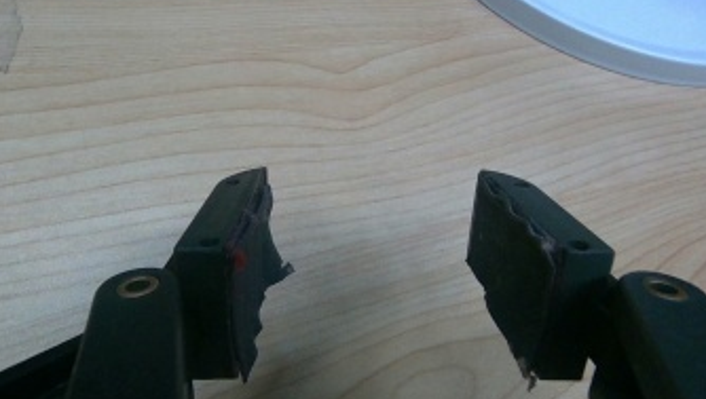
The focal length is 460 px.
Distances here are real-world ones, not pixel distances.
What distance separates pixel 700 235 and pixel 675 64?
85mm

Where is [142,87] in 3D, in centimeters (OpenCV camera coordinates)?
(-7.6, -4.1, 16.2)

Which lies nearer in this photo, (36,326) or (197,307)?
(197,307)

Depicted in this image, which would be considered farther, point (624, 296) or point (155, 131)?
point (155, 131)

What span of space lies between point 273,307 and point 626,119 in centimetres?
16.7

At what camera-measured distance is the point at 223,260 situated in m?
0.072

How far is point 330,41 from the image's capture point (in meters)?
0.192

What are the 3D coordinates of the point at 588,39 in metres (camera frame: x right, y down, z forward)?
(0.105, -0.072, 0.208)

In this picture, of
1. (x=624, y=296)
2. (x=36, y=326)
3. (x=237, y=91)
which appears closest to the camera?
(x=624, y=296)

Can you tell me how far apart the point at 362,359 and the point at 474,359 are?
32 millimetres

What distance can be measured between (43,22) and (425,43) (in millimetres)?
155

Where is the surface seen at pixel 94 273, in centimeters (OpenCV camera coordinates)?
(-7.2, 2.1, 12.5)

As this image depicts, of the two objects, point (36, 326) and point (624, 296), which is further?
point (36, 326)

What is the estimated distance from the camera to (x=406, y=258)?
14.5 centimetres

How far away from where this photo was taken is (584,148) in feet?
0.606

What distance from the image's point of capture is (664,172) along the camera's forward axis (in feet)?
0.609

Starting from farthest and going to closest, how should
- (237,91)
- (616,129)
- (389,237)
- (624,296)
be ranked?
(616,129) → (237,91) → (389,237) → (624,296)

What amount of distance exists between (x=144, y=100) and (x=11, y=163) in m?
0.046

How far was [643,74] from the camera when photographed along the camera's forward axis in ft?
0.702

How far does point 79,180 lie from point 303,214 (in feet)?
0.232

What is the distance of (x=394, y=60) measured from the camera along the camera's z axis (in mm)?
193

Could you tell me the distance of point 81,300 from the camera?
0.120m

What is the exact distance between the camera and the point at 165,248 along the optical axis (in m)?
0.132
